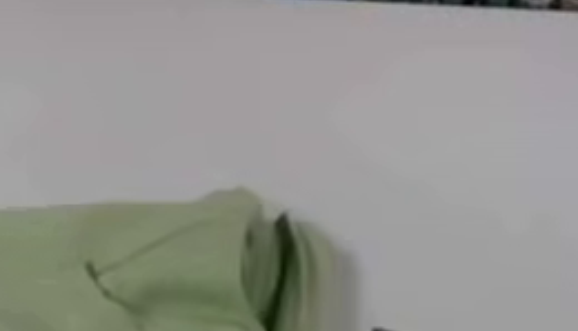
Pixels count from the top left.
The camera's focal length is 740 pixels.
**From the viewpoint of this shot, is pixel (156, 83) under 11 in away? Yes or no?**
No

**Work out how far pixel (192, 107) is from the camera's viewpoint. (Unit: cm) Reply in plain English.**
The z-distance from the camera to pixel (192, 107) is 47.7 cm.

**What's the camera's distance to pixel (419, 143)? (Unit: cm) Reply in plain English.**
Looking through the camera, pixel (419, 143) is about 46.1 cm away.

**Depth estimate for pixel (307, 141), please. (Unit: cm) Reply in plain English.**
The z-distance from the camera to pixel (307, 141) is 45.4 cm.

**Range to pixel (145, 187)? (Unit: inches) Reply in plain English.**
Pixel (145, 187) appears at a camera distance of 16.0 in.

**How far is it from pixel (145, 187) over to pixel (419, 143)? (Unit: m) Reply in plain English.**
distance from pixel (145, 187) to pixel (419, 143) is roughly 0.170 m

